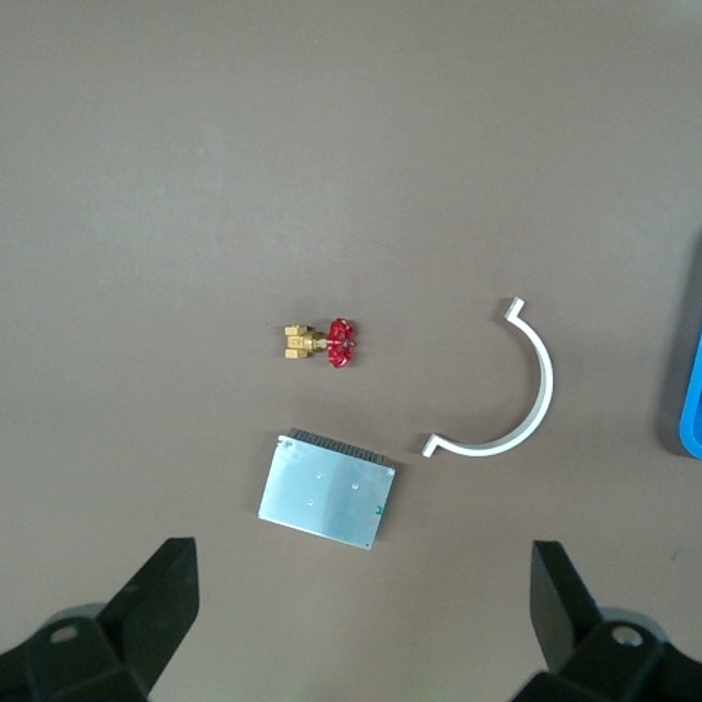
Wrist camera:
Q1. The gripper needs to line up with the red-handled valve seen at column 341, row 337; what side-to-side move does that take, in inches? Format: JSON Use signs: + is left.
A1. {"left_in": 2.0}

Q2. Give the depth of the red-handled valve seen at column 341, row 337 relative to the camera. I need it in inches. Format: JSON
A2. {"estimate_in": 23.1}

